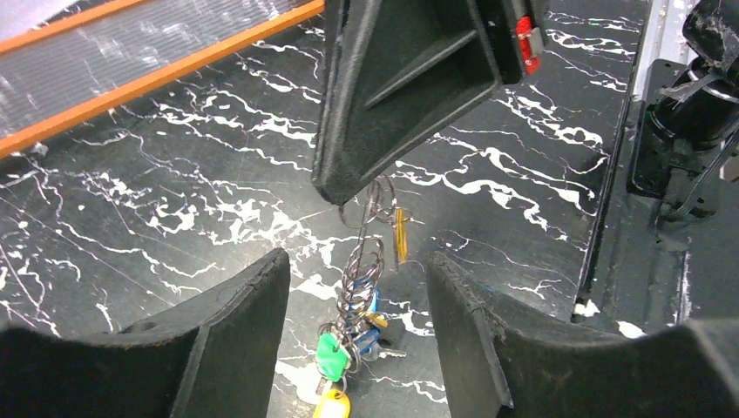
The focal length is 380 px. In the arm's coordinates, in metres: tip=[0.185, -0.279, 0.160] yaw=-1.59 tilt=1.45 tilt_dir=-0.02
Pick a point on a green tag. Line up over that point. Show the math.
Green tag: at (332, 356)
Spot straight below the gripper: (361, 347)
Error right in the picture ≈ -0.019 m
Error up in the picture ≈ -0.013 m
Picture right, in the arm's axes = (cos(yaw), sin(yaw)) = (cos(-1.59), sin(-1.59)) = (-0.019, -1.000)
Picture up, in the arm's axes = (-sin(yaw), cos(yaw)) = (1.000, -0.019)
Move = error right × picture right + error up × picture up = -0.019 × (-0.019, -1.000) + (-0.013) × (1.000, -0.019) = (-0.013, 0.019) m
Target = tip + move = (0.185, -0.279) + (-0.013, 0.019) = (0.172, -0.260) m
Length of the move = √((-0.013)² + 0.019²) = 0.023 m
Lined up before moving (within 0.02 m)? 0.023 ≥ 0.02, so no
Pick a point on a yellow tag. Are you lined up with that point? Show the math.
Yellow tag: at (332, 398)
Spot straight below the gripper: (361, 347)
Error right in the picture ≈ -0.020 m
Error up in the picture ≈ -0.034 m
Picture right, in the arm's axes = (cos(yaw), sin(yaw)) = (cos(-1.59), sin(-1.59)) = (-0.019, -1.000)
Picture up, in the arm's axes = (-sin(yaw), cos(yaw)) = (1.000, -0.019)
Move = error right × picture right + error up × picture up = -0.020 × (-0.019, -1.000) + (-0.034) × (1.000, -0.019) = (-0.034, 0.021) m
Target = tip + move = (0.185, -0.279) + (-0.034, 0.021) = (0.151, -0.258) m
Length of the move = √((-0.034)² + 0.021²) = 0.040 m
Lined up (within 0.02 m)? 0.040 ≥ 0.02, so no
